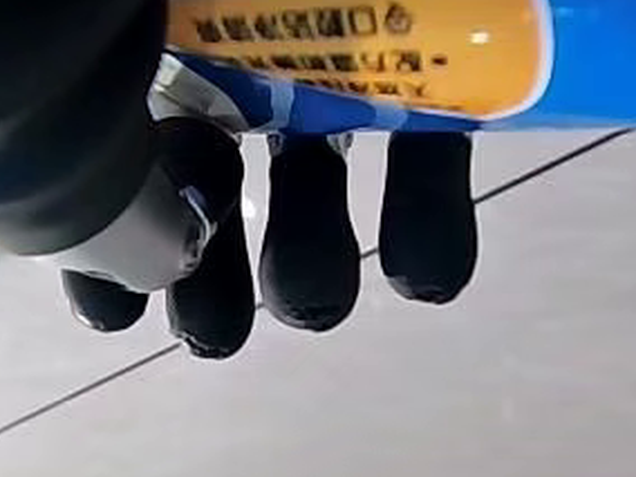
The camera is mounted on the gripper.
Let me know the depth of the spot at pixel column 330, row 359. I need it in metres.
Approximately 0.604 metres.

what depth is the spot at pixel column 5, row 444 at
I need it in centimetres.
Approximately 72.9 centimetres.

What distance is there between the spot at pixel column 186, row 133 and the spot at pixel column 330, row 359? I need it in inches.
Approximately 19.8 inches.

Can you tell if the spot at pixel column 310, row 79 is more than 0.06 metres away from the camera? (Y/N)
Y.

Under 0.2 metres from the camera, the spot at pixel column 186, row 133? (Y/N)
Y.

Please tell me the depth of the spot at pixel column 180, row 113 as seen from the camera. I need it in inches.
Approximately 4.6 inches.

